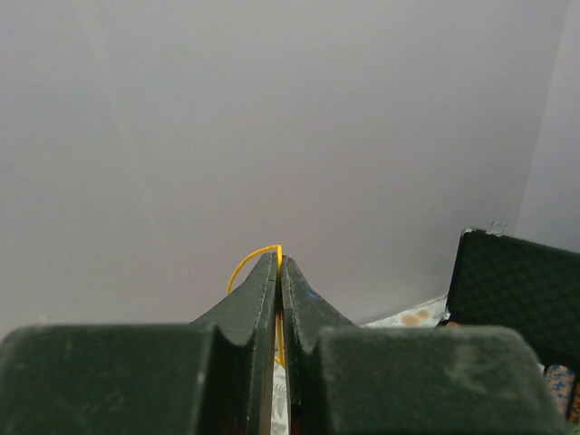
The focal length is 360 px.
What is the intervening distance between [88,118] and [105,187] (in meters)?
0.105

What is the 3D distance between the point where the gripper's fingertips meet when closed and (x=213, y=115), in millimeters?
451

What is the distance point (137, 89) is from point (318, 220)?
383mm

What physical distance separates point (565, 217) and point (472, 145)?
0.842 ft

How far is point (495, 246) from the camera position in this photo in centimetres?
69.6

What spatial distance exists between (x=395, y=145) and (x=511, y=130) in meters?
0.279

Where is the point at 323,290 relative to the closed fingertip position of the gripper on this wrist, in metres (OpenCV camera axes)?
(0.089, 0.134, 0.625)

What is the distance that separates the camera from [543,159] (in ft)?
2.507

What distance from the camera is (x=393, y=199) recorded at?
72.4 cm

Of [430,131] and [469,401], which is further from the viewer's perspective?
[430,131]

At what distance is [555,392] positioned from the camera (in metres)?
0.600

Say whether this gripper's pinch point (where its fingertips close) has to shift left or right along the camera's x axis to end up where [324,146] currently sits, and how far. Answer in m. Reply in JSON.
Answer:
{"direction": "right", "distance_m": 0.075}

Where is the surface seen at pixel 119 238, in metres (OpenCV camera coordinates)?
(-0.273, 0.030, 0.590)

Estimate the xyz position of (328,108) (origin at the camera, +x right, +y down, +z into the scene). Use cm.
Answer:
(7.7, -18.9, 59.8)

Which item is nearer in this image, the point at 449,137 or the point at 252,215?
the point at 252,215

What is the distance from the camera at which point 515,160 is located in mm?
776

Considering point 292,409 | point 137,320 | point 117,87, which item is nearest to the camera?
point 292,409

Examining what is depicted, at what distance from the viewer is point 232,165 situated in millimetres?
592

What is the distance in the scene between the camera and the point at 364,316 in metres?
0.854

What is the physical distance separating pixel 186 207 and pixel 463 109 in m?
0.551

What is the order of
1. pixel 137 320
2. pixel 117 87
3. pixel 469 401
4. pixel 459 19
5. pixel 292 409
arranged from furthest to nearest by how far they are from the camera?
1. pixel 137 320
2. pixel 459 19
3. pixel 117 87
4. pixel 292 409
5. pixel 469 401

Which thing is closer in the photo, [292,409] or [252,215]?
[292,409]

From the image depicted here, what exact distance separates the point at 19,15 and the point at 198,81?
0.731ft

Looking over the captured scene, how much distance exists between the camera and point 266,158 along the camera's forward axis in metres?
0.604

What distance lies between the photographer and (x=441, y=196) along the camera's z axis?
2.488 ft

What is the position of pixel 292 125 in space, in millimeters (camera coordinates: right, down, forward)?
(16, -159, 592)

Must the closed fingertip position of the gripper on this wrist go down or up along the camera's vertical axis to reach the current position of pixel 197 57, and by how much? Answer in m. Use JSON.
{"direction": "up", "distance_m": 0.253}
